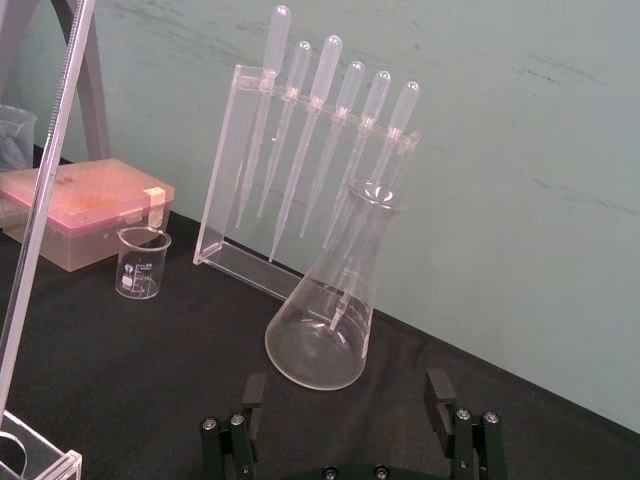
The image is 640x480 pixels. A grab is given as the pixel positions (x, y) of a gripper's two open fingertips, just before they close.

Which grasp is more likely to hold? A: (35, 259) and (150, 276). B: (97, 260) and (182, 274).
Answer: B

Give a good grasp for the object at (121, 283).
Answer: [[100, 263], [178, 270]]

